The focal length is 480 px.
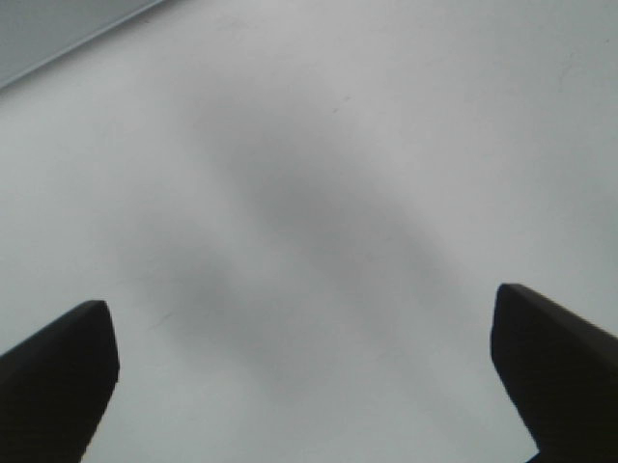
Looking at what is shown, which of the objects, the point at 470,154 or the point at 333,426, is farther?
the point at 470,154

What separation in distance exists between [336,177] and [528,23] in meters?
0.15

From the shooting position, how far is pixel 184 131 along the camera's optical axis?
28.0cm

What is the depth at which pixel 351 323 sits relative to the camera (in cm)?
26.9

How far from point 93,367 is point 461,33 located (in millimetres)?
277

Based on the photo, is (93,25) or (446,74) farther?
(446,74)

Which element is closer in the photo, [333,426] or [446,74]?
[333,426]

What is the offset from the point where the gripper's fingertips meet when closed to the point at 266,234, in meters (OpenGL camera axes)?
(-0.023, 0.018, -0.153)

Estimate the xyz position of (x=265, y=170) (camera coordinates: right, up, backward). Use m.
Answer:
(-0.025, 0.024, -0.279)

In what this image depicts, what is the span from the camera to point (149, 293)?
0.878 feet

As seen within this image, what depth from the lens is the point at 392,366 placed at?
0.27 meters

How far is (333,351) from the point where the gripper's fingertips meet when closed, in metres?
0.15

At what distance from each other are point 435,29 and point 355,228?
0.13 metres

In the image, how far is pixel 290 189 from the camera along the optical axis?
278 millimetres

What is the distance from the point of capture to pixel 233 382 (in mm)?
263

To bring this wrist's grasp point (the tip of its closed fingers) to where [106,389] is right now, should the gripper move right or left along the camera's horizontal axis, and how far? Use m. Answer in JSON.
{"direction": "left", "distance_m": 0.048}

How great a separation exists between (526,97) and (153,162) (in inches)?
8.94

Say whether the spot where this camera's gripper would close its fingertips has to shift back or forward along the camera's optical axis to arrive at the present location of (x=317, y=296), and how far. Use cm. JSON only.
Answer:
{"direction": "forward", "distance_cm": 15.0}

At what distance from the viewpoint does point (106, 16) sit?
0.882 ft

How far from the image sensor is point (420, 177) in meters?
0.28

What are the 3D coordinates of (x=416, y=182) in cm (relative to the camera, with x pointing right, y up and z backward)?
(6.5, 1.6, -28.2)

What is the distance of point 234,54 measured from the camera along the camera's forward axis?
0.29m

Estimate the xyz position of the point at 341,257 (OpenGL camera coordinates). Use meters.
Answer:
(0.020, -0.027, -0.274)

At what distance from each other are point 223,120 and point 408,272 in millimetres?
140

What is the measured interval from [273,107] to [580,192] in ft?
0.62
